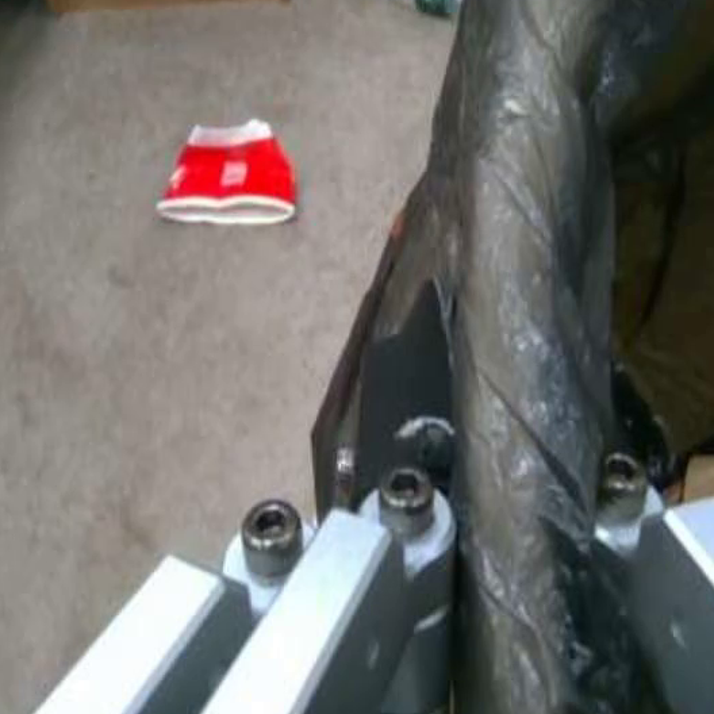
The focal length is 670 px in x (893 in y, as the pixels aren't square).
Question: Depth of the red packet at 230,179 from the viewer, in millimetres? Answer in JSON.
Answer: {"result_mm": 781}

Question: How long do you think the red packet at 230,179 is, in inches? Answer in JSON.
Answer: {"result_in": 5.6}

